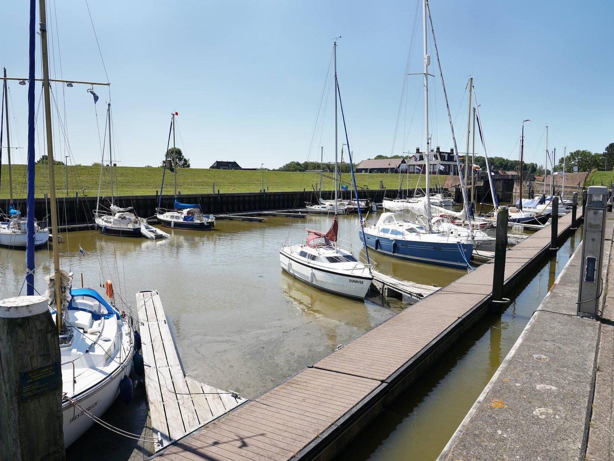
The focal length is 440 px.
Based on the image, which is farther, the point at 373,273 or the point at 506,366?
the point at 373,273

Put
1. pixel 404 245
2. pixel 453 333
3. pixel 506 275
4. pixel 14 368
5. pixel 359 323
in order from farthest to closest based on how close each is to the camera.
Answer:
pixel 404 245 → pixel 506 275 → pixel 359 323 → pixel 453 333 → pixel 14 368

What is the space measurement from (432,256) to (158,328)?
55.2 feet

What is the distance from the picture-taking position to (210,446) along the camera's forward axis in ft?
21.4

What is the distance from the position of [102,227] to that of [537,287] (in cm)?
3227

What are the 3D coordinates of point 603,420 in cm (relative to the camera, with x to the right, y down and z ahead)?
(428, 274, 644)

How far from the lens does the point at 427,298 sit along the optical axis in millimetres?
14907

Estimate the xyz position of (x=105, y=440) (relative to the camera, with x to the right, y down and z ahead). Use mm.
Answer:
(-3778, 3923, 8087)

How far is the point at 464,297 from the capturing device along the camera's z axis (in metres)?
14.9

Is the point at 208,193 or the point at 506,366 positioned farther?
the point at 208,193

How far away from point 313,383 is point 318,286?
34.4ft

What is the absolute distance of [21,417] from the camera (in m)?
5.36

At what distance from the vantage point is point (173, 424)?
785cm

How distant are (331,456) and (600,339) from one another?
6.40 metres

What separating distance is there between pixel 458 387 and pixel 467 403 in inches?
28.0

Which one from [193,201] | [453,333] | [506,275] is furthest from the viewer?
[193,201]

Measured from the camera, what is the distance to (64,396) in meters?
7.30

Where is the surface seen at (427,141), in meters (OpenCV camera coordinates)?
(7.08, -5.21, 25.88)

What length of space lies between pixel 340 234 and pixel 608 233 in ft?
64.2

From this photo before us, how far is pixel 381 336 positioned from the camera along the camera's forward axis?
11.1 meters

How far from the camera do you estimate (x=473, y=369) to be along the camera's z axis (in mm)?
10978

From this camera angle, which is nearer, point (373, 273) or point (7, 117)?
point (373, 273)

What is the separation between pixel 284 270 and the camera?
74.0 ft
